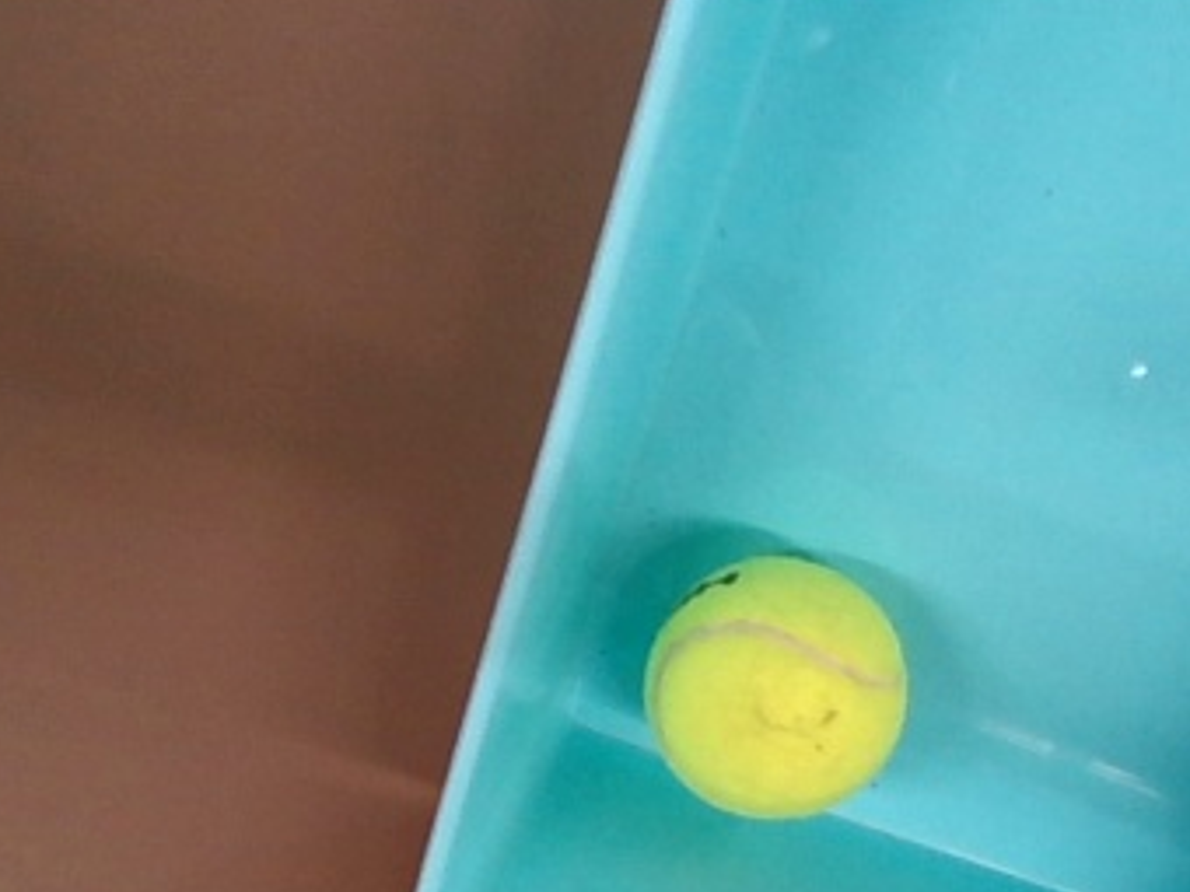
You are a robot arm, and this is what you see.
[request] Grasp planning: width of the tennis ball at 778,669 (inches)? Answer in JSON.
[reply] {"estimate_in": 2.4}
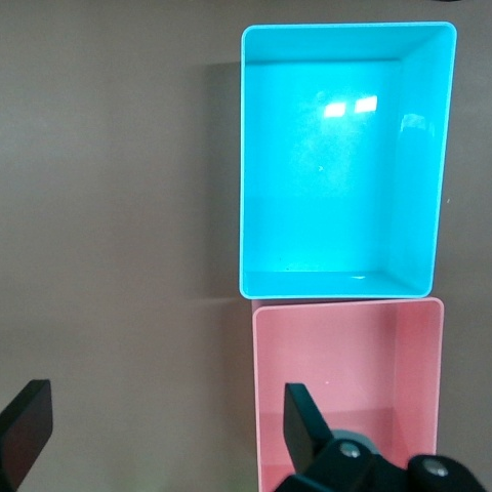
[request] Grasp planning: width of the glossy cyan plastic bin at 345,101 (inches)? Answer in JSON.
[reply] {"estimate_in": 9.9}
